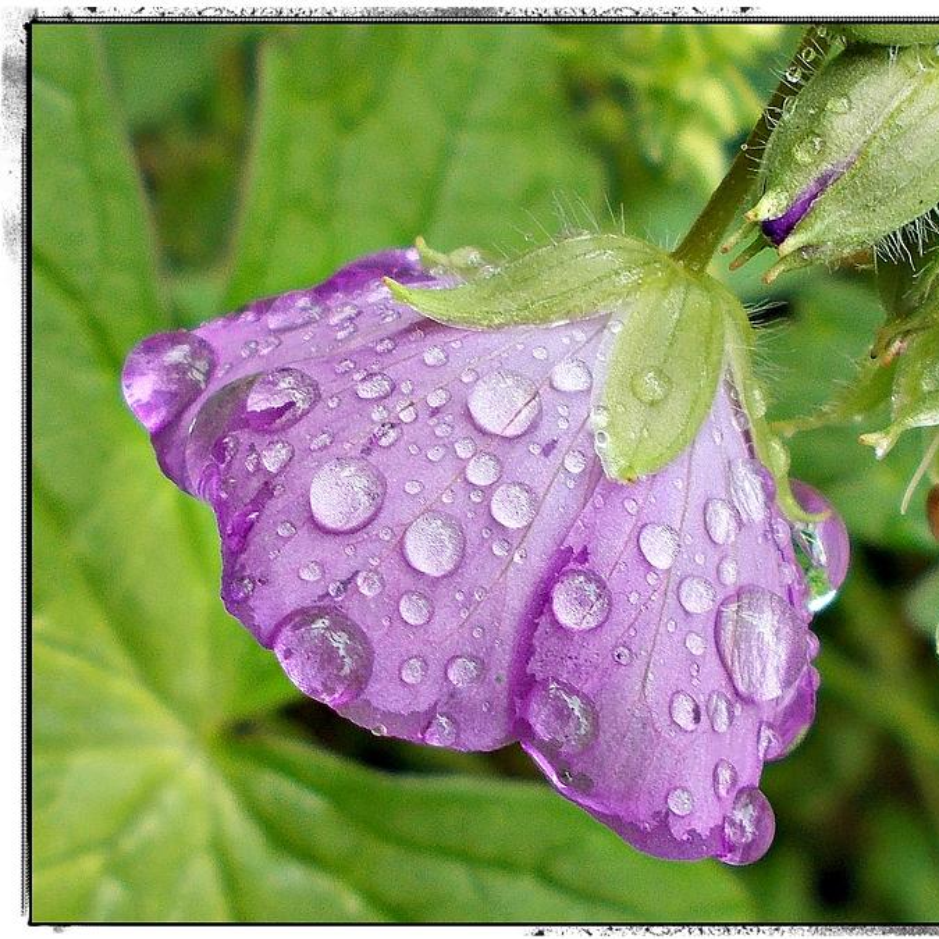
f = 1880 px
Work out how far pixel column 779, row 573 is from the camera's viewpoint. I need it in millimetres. 73 mm
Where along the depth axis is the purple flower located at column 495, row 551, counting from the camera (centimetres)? 6.9 cm
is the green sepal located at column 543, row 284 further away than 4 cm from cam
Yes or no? Yes
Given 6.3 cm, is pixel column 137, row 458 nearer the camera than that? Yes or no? No
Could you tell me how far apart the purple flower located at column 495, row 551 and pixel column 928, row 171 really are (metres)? 0.021 m
